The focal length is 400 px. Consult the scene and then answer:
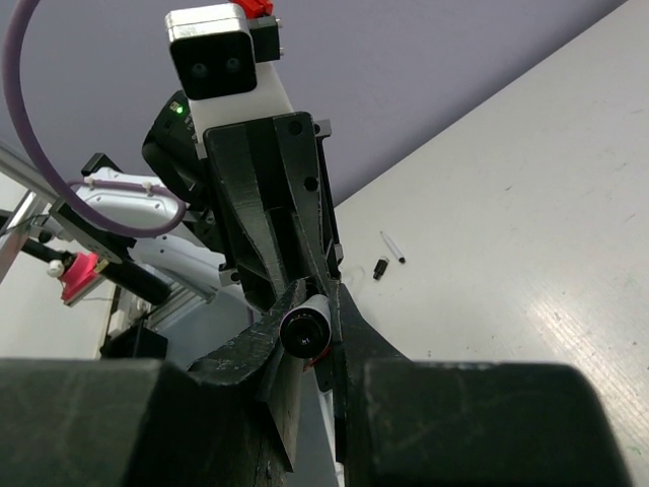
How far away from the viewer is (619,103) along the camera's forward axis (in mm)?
583

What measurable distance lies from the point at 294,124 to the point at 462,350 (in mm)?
399

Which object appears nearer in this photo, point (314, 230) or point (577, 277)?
point (314, 230)

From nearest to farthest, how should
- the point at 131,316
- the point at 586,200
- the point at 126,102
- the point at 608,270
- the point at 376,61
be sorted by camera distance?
the point at 608,270 < the point at 586,200 < the point at 126,102 < the point at 376,61 < the point at 131,316

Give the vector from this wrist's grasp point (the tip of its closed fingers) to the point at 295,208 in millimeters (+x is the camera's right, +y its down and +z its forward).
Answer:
(-14, -36, 58)

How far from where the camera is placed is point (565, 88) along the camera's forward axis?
25.92 inches

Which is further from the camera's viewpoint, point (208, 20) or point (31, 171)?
point (31, 171)

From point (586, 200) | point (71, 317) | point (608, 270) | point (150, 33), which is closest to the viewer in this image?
point (608, 270)

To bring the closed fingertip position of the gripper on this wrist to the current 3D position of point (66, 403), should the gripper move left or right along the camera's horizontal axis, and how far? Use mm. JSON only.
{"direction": "left", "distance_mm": 16}

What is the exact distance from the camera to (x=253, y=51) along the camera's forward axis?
0.210 m

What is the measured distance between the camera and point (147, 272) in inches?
38.70

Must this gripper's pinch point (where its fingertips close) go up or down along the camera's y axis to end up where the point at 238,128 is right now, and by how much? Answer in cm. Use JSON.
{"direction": "up", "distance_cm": 7.9}

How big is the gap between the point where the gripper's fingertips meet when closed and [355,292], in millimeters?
520

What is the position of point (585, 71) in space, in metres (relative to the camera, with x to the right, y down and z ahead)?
(0.422, -0.284, 0.656)

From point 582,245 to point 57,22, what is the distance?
754mm

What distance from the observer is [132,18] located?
0.552m

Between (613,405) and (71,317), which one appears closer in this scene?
(613,405)

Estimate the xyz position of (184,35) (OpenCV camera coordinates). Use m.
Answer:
(-0.072, -0.100, 0.192)

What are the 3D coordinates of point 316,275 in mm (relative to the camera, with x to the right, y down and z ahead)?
(-7, 16, 187)

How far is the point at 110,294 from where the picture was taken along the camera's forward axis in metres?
2.882

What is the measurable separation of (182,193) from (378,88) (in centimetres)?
50.9

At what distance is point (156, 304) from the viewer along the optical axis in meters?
1.005

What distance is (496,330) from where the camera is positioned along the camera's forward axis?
1.627 ft

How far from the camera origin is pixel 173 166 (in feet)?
0.954

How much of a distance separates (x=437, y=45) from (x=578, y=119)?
0.264 meters

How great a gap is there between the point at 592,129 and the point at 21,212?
1.019 m

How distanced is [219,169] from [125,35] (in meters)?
0.498
